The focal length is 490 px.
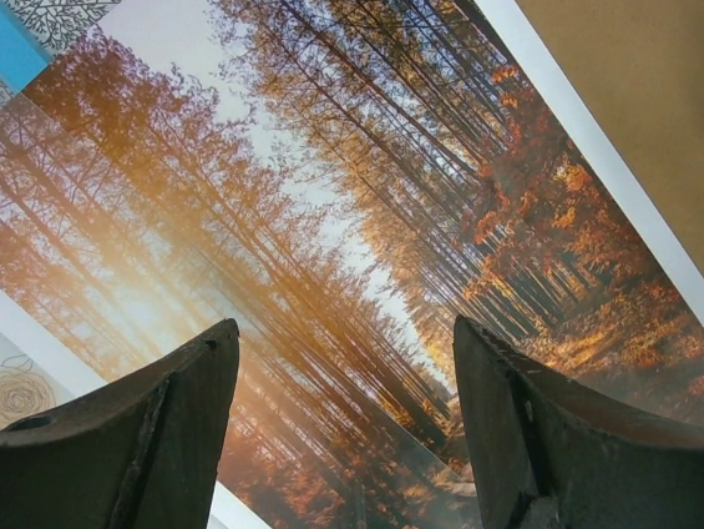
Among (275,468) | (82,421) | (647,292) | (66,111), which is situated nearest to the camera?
(82,421)

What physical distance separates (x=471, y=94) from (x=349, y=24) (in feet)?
0.232

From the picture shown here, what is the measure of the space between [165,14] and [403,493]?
27.3 centimetres

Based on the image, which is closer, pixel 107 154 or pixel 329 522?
pixel 107 154

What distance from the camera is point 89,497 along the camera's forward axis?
0.064 m

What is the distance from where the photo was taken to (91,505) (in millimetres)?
65

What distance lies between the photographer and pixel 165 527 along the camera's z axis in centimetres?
9.0

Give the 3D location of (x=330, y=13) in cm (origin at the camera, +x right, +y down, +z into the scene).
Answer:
(-1.0, -12.1, 23.5)

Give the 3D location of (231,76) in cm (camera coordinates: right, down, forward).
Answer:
(-5.7, -8.8, 22.9)

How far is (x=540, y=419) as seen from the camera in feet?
0.270

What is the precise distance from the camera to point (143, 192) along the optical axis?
0.746 ft

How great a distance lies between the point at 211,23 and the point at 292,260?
0.117 m

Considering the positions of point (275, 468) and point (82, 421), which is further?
point (275, 468)

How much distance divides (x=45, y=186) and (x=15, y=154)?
0.72 inches

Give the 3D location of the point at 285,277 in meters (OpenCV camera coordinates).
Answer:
(-0.033, 0.007, 0.244)

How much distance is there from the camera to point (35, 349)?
236mm

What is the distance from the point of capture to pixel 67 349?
238 mm

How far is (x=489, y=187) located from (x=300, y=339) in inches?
5.02

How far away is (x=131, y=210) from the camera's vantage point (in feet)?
0.748

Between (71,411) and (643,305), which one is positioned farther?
(643,305)

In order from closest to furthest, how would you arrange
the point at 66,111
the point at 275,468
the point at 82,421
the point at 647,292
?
the point at 82,421 < the point at 66,111 < the point at 275,468 < the point at 647,292

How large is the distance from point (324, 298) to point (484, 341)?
5.31 inches

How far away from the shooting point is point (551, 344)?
0.280 metres
